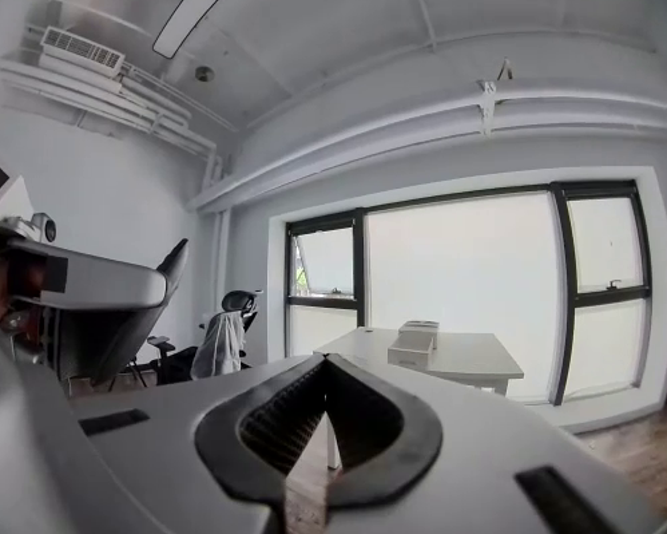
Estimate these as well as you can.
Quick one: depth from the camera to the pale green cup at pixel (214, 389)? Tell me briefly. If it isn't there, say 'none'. none
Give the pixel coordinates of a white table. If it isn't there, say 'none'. (484, 351)
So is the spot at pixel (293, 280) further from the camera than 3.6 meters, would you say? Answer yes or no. No
